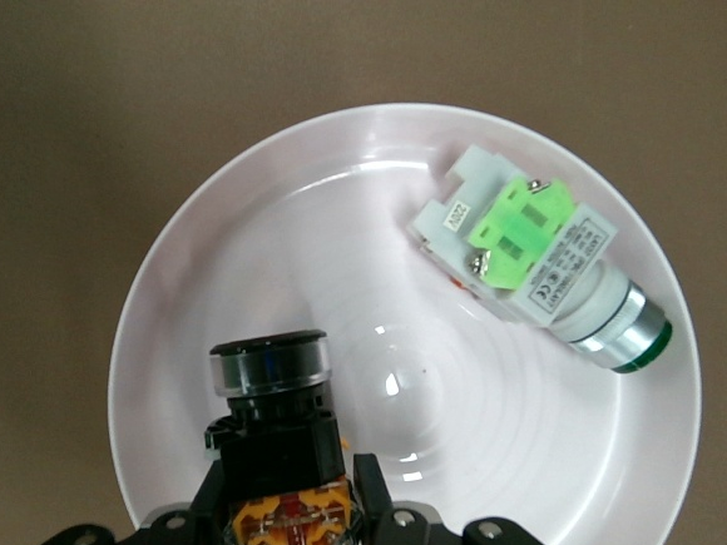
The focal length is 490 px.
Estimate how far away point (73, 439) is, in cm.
16.4
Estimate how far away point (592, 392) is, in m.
0.168
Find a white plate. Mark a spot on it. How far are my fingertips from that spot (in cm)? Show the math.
Where the fingertips would meet: at (297, 479), depth ≈ 16.4 cm
White plate: at (485, 420), depth ≈ 16.7 cm
Ahead = object depth − fingertip depth = 16.7 − 16.4 = 0.3 cm
Right of the fingertips ≈ 6.5 cm
Down from the fingertips ≈ -1.9 cm
Distance = √(ahead² + right² + down²) = √(0.3² + 6.5² + (-1.9)²) = 6.8 cm
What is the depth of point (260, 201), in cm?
16.1
